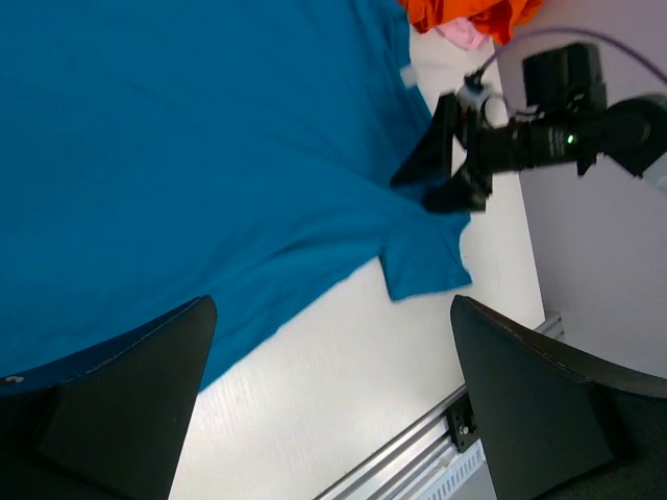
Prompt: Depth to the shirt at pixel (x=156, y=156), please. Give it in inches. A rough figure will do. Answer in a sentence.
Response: The distance between the lens and the shirt at pixel (x=156, y=156) is 14 in.

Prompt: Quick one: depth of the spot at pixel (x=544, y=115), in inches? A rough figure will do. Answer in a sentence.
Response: The spot at pixel (x=544, y=115) is at a depth of 17 in.

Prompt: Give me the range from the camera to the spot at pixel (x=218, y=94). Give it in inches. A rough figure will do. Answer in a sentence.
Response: The distance between the lens and the spot at pixel (x=218, y=94) is 16 in.

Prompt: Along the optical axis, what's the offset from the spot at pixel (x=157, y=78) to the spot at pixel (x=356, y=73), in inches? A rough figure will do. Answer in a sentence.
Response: Compared with the spot at pixel (x=157, y=78), the spot at pixel (x=356, y=73) is farther from the lens by 6 in.

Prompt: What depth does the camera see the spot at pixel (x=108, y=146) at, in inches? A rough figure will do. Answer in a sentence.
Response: The spot at pixel (x=108, y=146) lies at roughly 13 in from the camera.

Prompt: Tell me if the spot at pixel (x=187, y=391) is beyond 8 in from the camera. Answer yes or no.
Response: No

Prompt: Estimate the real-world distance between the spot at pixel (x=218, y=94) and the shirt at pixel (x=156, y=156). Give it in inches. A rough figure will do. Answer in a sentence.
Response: distance from the spot at pixel (x=218, y=94) to the shirt at pixel (x=156, y=156) is roughly 4 in

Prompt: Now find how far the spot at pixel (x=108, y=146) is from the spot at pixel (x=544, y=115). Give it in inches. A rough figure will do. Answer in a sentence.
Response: Between the spot at pixel (x=544, y=115) and the spot at pixel (x=108, y=146), the distance is 17 in.

